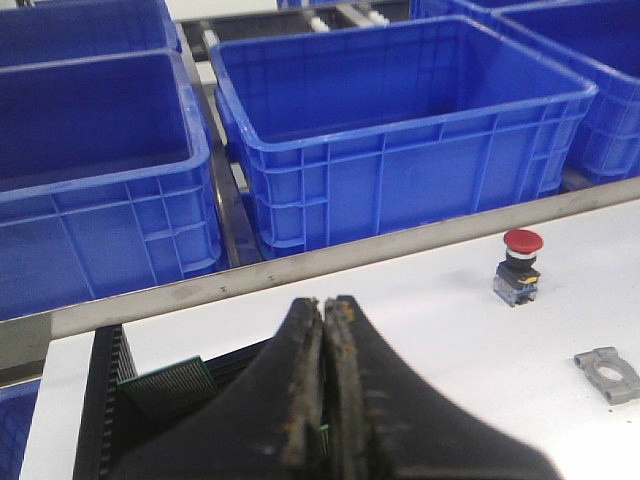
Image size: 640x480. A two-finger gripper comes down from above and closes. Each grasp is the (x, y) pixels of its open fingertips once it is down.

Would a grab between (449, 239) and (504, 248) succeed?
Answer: No

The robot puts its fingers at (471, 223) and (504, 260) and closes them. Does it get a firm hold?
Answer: No

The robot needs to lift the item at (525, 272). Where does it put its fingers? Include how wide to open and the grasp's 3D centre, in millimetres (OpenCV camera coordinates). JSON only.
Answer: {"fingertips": [[489, 257], [549, 268]], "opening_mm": 59, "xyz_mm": [210, 48, 523]}

